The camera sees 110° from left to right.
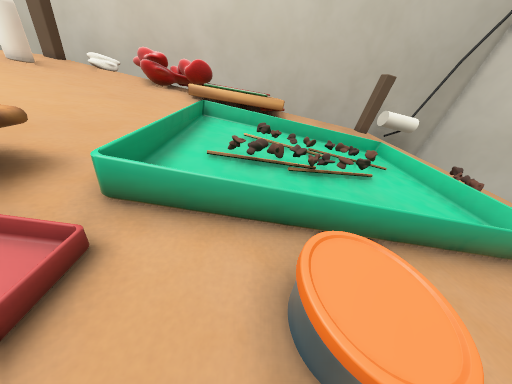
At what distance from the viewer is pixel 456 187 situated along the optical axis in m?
0.394

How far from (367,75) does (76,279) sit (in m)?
1.609

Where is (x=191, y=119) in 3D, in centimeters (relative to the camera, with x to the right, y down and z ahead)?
(-16.4, -18.4, 45.7)

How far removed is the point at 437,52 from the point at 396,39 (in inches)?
11.65

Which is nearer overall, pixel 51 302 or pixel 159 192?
pixel 51 302

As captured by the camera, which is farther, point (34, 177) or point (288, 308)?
point (34, 177)

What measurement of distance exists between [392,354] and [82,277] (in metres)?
0.186

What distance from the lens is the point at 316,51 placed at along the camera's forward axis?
1.122 m

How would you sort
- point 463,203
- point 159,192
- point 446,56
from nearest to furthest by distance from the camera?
point 159,192 < point 463,203 < point 446,56

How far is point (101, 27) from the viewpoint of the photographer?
104.1 centimetres

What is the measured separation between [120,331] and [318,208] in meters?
0.188

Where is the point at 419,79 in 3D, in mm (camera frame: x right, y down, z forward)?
(1102, -758, 1215)

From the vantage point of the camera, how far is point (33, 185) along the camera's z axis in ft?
0.602

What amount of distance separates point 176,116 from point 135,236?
27.3cm

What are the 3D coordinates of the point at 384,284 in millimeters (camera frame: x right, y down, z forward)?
(80, 58, 112)

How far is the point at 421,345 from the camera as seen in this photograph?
0.087 meters

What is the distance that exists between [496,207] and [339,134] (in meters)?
0.391

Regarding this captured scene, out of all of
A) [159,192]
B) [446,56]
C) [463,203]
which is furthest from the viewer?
[446,56]

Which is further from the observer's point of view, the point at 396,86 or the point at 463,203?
the point at 396,86

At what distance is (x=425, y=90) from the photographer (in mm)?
1251

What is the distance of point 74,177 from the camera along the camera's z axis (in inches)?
8.14

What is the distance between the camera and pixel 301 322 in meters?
0.107

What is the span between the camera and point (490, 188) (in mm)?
1038
